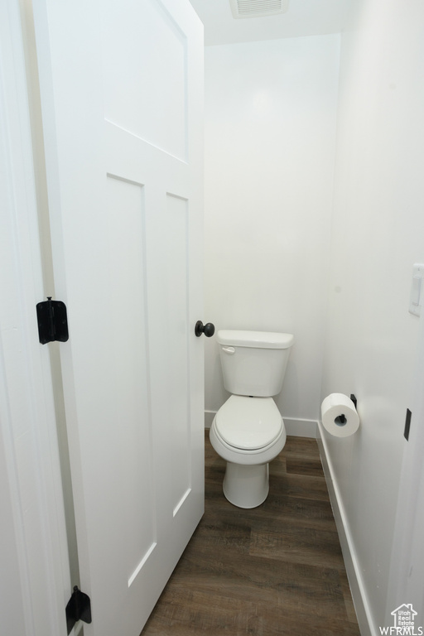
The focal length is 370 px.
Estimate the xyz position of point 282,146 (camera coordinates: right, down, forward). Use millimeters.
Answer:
(411, -993, 2162)

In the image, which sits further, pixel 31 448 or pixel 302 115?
pixel 302 115

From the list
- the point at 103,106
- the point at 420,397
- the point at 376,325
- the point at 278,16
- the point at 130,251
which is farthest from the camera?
the point at 278,16

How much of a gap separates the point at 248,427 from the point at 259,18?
2.04 m

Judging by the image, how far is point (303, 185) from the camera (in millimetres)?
2180

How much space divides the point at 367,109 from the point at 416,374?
115cm

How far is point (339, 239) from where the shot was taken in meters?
1.90

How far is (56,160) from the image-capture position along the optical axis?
0.72 meters

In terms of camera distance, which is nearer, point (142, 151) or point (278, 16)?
point (142, 151)

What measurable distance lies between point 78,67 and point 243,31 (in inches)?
65.6

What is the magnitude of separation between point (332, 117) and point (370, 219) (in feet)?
3.59

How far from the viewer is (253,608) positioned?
4.35 feet

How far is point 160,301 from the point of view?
117 centimetres

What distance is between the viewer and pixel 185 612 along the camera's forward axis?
131 cm

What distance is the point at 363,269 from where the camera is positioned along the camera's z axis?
1.41 meters

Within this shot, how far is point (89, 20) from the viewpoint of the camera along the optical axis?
774 millimetres

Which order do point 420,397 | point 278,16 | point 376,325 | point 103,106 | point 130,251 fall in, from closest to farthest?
1. point 420,397
2. point 103,106
3. point 130,251
4. point 376,325
5. point 278,16

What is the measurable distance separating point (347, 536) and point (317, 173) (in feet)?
6.02

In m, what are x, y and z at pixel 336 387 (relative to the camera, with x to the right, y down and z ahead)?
(0.62, 0.34, 1.84)

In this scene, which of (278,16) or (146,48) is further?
(278,16)

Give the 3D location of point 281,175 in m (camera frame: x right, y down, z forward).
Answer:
(0.41, -0.84, 2.19)

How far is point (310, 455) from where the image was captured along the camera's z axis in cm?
227

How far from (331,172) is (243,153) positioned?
1.72ft
